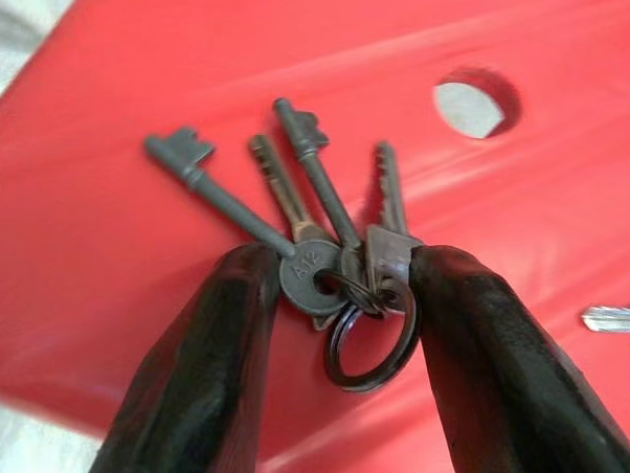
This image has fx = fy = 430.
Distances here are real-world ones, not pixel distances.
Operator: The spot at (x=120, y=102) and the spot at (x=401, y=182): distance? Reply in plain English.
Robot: It comes to 81 millimeters.
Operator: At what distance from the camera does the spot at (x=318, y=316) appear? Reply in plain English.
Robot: Its depth is about 105 millimeters.
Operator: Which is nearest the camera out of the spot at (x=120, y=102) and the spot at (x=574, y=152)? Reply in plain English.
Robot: The closer one is the spot at (x=120, y=102).
